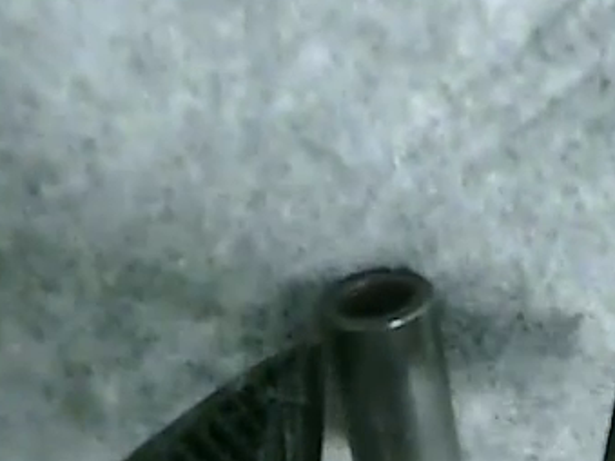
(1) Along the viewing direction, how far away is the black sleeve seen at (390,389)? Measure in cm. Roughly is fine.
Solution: approximately 12 cm
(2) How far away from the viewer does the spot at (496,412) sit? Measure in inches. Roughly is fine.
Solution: approximately 5 in
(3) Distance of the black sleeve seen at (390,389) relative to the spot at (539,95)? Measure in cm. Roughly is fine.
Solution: approximately 5 cm
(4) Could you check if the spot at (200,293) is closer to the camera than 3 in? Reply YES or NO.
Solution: NO
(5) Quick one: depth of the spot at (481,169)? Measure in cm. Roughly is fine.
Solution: approximately 12 cm
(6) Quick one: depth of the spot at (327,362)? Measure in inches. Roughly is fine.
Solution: approximately 5 in
